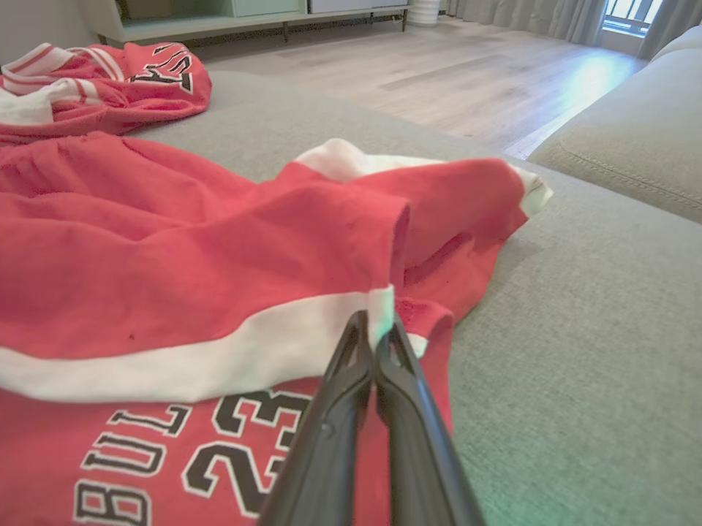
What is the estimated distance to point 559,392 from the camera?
0.402 ft

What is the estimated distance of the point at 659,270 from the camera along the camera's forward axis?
0.179 m

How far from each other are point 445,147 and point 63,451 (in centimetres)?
29.8

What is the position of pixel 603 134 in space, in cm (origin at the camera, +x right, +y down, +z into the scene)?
(31.0, -15.9, 43.3)

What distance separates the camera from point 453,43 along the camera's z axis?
2.543m

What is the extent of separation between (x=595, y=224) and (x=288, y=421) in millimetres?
212

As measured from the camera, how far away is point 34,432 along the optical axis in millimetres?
105

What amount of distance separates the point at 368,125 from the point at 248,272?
24.6 cm

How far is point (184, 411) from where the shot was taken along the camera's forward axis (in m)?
0.108

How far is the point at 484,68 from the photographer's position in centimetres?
207.7

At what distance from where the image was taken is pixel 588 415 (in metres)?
0.116

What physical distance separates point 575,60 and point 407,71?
1368 mm

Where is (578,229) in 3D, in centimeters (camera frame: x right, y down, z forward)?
(13.4, -2.0, 20.6)

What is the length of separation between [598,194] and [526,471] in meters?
0.231

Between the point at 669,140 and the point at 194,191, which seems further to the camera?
the point at 669,140

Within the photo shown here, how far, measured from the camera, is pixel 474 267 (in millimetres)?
159

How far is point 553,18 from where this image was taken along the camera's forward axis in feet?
9.671

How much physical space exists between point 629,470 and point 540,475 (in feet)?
0.098

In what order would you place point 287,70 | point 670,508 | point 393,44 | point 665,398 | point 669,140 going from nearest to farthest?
point 670,508
point 665,398
point 669,140
point 287,70
point 393,44

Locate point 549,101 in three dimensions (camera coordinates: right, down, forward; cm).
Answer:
(94.0, -76.8, 170.2)

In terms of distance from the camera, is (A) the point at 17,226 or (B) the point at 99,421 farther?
(A) the point at 17,226

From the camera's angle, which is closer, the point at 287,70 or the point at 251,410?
the point at 251,410

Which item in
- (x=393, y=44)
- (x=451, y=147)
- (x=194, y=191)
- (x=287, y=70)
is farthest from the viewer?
(x=393, y=44)
